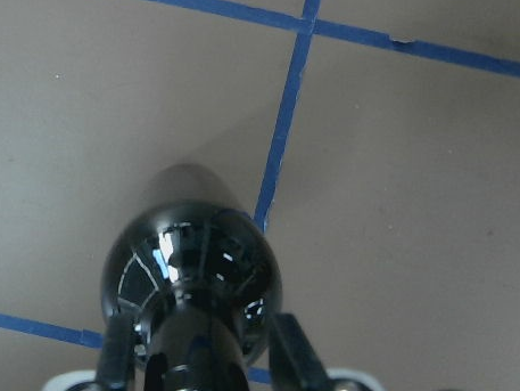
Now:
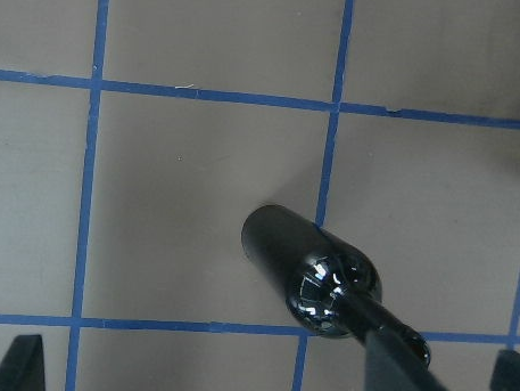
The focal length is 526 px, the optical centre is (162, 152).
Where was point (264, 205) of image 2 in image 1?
[179, 164]
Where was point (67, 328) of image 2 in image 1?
out of view
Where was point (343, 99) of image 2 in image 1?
[320, 15]
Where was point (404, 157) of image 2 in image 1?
[412, 119]
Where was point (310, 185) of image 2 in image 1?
[255, 143]
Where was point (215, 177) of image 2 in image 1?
[110, 111]
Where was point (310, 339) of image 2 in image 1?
hidden
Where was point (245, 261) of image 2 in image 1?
hidden
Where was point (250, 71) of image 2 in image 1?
out of view
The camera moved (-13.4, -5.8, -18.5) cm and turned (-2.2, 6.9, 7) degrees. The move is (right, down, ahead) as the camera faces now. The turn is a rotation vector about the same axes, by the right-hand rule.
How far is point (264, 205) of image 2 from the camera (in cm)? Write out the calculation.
In image 1: (179, 164)
Lens distortion: small
With the camera's turn undone = (179, 164) rotated by (2.2, -6.9, -7) degrees = (116, 146)
Parallax in x = 116 − 264 = -148 px
Pixels from centre = 116 − 162 = -46 px
Depth = (focal length × move right − pixels from centre × move ahead) ÷ parallax = (526 × (-13.4) − (-46) × (-18.5)) ÷ (-148) = (-7048.4 − 851) ÷ (-148) = -7899.4 ÷ (-148) = 53.4 cm
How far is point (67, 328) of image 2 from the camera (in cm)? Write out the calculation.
In image 1: out of view, so can't triangulate
Estimated depth ≈ 53.1 cm
